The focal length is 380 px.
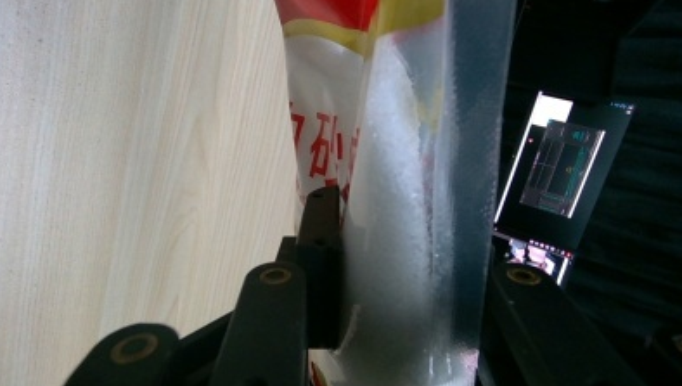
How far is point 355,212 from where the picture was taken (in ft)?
0.25

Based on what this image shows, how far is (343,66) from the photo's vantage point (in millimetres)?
109

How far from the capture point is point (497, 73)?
63 millimetres

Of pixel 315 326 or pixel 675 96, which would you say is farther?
pixel 675 96

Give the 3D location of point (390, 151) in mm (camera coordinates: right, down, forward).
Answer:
(9, -8, 69)

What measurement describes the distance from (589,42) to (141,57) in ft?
5.49

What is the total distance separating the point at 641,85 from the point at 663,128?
0.656 feet

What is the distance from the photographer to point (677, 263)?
153.8cm

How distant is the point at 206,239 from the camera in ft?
1.13

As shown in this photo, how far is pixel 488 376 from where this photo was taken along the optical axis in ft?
0.23

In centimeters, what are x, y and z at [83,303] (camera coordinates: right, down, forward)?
(-17.1, 7.4, 25.1)

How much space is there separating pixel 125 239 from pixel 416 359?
0.834 feet

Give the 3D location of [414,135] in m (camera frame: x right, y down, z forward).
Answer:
(0.013, -0.010, 0.067)

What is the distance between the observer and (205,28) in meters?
0.27

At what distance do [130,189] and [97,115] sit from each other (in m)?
0.06

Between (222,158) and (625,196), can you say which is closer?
(222,158)

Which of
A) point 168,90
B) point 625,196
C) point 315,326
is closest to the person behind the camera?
point 315,326

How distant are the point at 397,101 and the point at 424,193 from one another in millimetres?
17

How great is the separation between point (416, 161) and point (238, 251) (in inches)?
13.99

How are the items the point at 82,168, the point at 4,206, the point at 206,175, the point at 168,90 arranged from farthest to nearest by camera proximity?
the point at 206,175 > the point at 168,90 > the point at 82,168 > the point at 4,206

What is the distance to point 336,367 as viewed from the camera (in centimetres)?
8.1

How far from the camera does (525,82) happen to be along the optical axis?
1.46m
